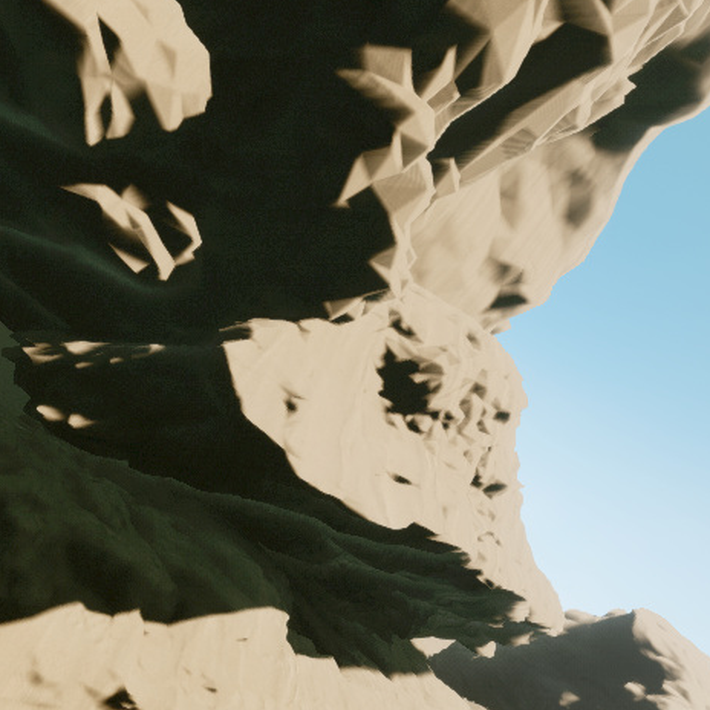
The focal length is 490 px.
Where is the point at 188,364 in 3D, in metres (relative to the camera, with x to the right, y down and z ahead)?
(-4.44, 0.26, 12.64)

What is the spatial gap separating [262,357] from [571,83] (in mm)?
13171

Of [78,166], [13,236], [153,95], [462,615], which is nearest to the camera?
[153,95]

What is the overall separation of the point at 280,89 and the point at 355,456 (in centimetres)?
945

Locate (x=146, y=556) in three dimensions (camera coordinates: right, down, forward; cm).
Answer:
(-595, 569, 1352)

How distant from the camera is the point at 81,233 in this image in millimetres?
11588

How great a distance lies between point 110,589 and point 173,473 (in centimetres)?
392

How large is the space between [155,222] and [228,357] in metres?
3.95

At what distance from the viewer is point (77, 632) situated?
10141 millimetres

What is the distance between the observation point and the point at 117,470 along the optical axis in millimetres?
18313

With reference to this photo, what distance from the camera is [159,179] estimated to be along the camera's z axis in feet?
38.7

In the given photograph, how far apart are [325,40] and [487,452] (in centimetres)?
1435

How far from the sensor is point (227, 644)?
42.1 feet

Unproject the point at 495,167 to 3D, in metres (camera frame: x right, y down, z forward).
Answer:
(5.52, -7.54, 20.04)

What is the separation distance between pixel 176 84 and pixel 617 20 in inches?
512

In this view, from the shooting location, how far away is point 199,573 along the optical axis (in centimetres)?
1457

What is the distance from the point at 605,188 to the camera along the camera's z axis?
1140 inches

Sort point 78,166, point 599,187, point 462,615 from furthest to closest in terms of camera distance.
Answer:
point 599,187 → point 462,615 → point 78,166

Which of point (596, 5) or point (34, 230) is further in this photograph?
point (596, 5)

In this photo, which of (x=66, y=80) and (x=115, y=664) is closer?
(x=66, y=80)

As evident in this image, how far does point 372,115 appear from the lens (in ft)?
40.1

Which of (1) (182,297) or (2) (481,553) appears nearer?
(1) (182,297)

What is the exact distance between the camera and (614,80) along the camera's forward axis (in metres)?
19.3
